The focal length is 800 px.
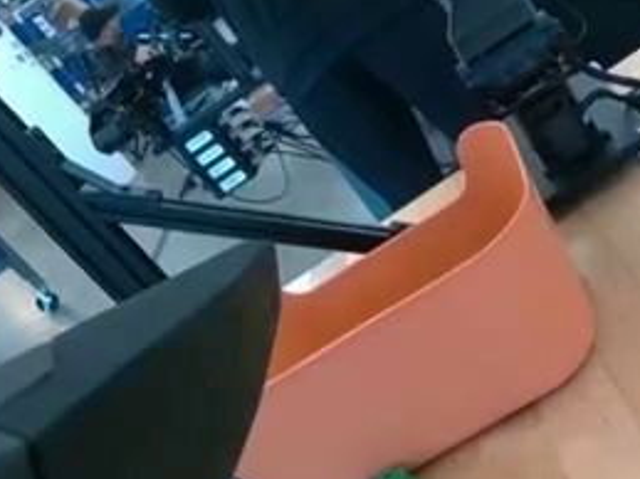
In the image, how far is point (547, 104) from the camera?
62.4 cm

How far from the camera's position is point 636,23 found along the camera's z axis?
225.7 centimetres

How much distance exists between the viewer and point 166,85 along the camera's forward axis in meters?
2.08

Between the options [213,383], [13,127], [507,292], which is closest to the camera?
[213,383]

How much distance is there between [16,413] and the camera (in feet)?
0.23

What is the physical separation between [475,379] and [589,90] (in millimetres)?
315

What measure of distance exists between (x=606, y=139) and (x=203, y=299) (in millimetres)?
593

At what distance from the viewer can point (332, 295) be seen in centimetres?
63.9

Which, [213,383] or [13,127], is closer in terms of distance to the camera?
[213,383]

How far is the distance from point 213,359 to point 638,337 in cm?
42.7

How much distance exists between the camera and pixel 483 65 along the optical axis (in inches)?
23.74

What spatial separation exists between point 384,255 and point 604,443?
0.780 feet

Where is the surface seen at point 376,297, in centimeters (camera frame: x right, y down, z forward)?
(4.6, 4.4, 63.2)

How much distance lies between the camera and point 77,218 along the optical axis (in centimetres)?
66.1

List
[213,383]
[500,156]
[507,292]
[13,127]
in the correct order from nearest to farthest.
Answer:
1. [213,383]
2. [507,292]
3. [500,156]
4. [13,127]

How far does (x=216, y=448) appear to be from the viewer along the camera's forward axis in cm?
10.1

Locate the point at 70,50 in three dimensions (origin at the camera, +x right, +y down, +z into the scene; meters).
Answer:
(-1.445, -1.131, 4.979)

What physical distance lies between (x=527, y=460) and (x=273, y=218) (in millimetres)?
296

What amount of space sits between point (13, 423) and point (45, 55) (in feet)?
17.28

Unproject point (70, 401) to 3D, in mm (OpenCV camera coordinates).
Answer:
(-20, 13, 73)

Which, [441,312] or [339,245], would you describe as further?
[339,245]

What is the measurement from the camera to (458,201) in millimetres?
586
